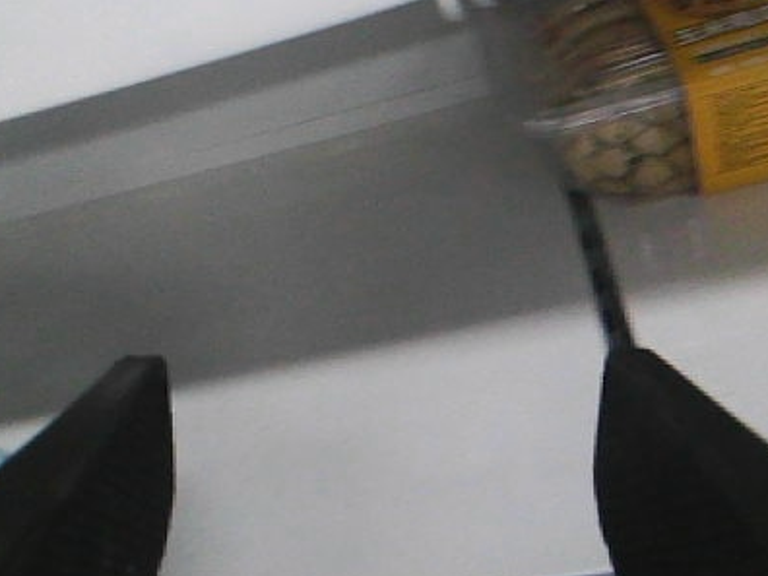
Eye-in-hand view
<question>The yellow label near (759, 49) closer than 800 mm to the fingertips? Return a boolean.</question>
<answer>true</answer>
